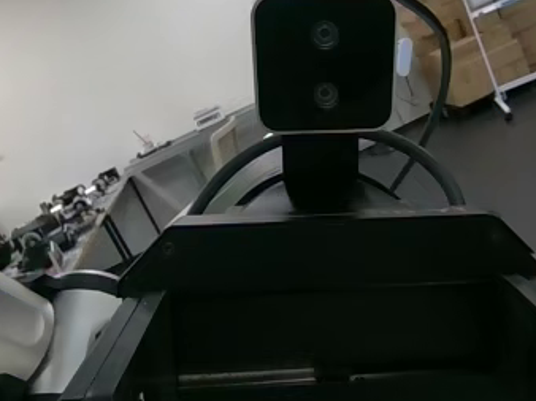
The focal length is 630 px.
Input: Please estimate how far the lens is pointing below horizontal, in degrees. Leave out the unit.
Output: 15
